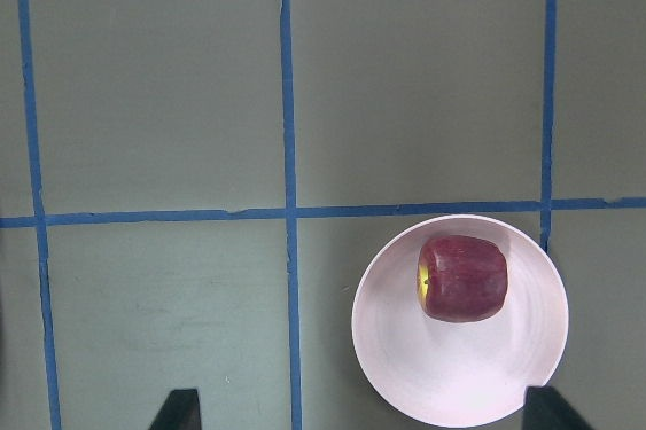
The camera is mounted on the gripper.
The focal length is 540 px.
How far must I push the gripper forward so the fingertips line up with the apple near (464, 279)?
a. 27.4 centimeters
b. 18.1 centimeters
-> a.
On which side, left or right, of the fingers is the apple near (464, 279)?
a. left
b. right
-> b.
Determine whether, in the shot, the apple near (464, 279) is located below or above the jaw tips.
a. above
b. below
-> a.
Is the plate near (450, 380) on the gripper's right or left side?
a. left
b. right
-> b.
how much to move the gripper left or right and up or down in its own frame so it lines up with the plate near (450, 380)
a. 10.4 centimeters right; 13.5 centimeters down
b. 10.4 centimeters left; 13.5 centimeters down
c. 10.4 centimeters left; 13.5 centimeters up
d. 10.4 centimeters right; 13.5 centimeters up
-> a.
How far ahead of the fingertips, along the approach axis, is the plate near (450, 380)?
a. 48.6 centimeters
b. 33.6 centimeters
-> b.
